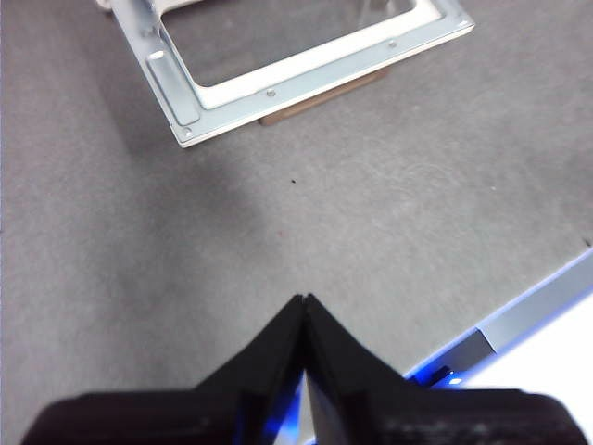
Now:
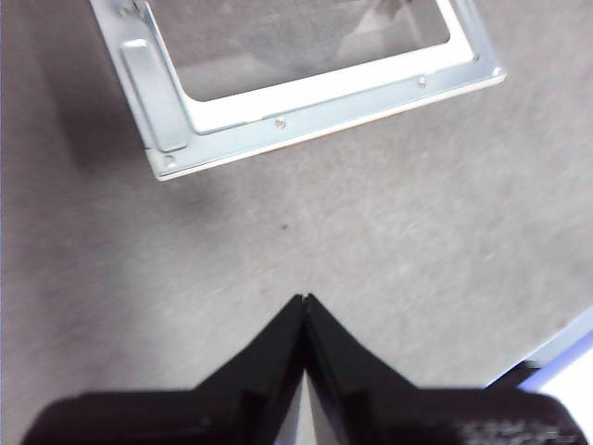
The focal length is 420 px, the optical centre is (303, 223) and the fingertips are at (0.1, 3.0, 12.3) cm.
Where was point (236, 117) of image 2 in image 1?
[236, 94]
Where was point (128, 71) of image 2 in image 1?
[153, 74]
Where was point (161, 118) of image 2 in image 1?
[179, 102]
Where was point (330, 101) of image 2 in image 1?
[311, 71]
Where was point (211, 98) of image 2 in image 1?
[215, 83]
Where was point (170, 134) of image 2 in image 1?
[186, 113]
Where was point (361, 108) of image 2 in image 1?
[339, 71]
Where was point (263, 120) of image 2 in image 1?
[257, 93]
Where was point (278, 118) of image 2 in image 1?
[269, 89]
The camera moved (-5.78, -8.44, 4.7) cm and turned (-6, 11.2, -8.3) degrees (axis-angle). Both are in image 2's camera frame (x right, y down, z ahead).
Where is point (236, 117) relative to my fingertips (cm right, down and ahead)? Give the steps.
Match in image 1: (236, 94)
Lens distortion: small
With the camera's turn undone = (236, 94) rotated by (6, -11.2, 8.3) degrees = (168, 21)
Shift in y = 21 - 117 = -96 px
Pixels from centre = 21 - 223 = -202 px
Depth = (focal length * move down - pixels from centre * move ahead) / shift = (420 * (-8.44) - (-202) * 4.7) / (-96) = (-3544.8 - (-949.4)) / (-96) = -2595.4 / (-96) = 27.0 cm
Right of the camera = (x - centre x) * depth / focal length = (236 - 303) * 27.0 / 420 = -4.3 cm
Down from the camera = (y - centre y) * depth / focal length = (117 - 223) * 27.0 / 420 = -6.8 cm
From the fingertips = (right, down, depth) - fingertips = (-4.3, -6.8, 27.0) - (0.1, 3.0, 12.3) = (-4.4, -9.8, 14.7) cm
Is that point where the fingertips would close? no
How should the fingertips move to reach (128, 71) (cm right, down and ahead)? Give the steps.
Match in image 1: (153, 74)
Lens distortion: small
With the camera's turn undone = (153, 74) rotated by (6, -11.2, 8.3) degrees = (73, -25)
Shift in y = -25 - 71 = -96 px
Pixels from centre = -25 - 223 = -248 px
Depth = (focal length * move down - pixels from centre * move ahead) / shift = (420 * (-8.44) - (-248) * 4.7) / (-96) = (-3544.8 - (-1165.6)) / (-96) = -2379.2 / (-96) = 24.8 cm
Right of the camera: about -10.2 cm
Down from the camera: about -8.8 cm
From the fingertips = (right, down, depth) - fingertips = (-10.2, -8.8, 24.8) - (0.1, 3.0, 12.3) = (-10.3, -11.8, 12.5) cm
Is that point where the fingertips would close? no
